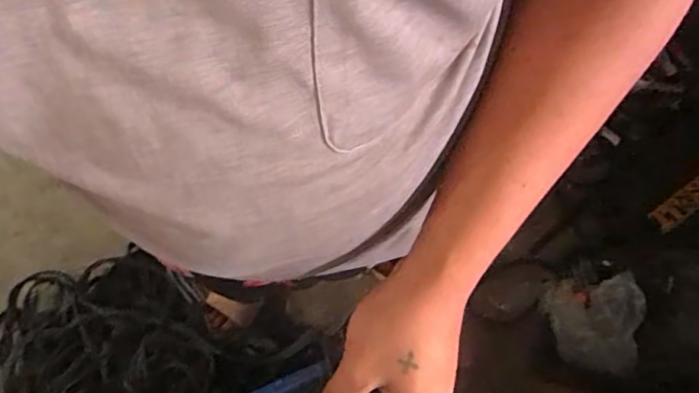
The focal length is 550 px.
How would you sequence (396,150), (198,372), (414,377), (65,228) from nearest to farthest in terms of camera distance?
(396,150)
(414,377)
(198,372)
(65,228)

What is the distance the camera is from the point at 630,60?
0.886ft

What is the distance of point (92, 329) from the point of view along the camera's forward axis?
3.927 feet

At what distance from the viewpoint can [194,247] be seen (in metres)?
0.278

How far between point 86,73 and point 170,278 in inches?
43.81

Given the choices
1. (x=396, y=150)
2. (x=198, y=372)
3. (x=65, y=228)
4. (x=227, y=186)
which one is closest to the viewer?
(x=227, y=186)

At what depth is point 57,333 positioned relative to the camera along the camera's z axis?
3.947ft

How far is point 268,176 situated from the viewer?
23.4 cm

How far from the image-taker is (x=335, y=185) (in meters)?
0.257

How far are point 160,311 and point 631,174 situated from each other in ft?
3.645

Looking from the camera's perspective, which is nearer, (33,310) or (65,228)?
(33,310)

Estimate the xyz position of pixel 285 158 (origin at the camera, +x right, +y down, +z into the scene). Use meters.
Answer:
(-0.027, -0.016, 0.228)

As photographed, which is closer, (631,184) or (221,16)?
(221,16)

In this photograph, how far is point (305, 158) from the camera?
0.232 m

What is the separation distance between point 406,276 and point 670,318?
3.372 ft

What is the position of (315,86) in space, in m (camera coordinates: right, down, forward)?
(-0.013, -0.042, 0.205)

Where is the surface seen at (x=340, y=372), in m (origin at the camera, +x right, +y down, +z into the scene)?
(-0.005, 0.105, 0.337)

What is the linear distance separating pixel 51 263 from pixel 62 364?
29.8 cm

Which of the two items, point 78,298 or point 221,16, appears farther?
point 78,298

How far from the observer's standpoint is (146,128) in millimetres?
207

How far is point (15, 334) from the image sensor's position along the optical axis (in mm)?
1217

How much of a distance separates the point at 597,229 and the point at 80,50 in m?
1.309
